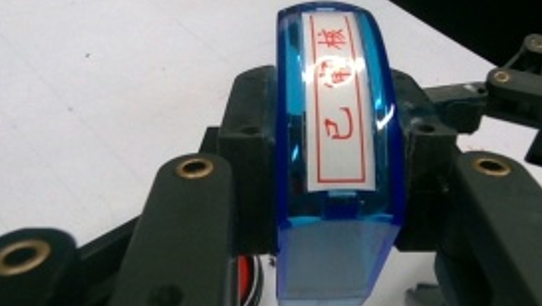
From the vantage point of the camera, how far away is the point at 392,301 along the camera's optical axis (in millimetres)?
220

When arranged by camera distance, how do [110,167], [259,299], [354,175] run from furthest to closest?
[110,167] > [259,299] > [354,175]

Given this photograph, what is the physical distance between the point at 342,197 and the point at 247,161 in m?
0.02

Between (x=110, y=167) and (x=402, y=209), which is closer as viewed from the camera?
(x=402, y=209)

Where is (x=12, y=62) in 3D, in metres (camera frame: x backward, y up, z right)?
(-0.270, 0.055, -0.157)

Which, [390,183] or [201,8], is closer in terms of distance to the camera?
[390,183]

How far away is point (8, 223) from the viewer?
198 mm

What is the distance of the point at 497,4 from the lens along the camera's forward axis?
2.137ft

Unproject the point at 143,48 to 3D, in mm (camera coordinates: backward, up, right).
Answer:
(-315, 76, -91)

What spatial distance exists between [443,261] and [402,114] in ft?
0.10

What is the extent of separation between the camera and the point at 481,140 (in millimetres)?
346

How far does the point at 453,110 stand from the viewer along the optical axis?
6.14 inches

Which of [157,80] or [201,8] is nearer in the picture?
[157,80]

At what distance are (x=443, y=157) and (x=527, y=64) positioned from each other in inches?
4.33

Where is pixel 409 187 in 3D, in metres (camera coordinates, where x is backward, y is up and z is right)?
(-0.086, -0.007, 0.028)

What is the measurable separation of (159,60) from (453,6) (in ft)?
1.89

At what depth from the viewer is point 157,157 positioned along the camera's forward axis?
24.7cm

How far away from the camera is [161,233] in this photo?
63 mm

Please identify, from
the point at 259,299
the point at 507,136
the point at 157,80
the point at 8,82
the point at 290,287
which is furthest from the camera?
the point at 507,136

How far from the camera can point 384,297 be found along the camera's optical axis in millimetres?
221

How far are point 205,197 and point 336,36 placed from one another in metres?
0.05

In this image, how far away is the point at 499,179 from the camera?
7.2 centimetres

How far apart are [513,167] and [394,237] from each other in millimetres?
27
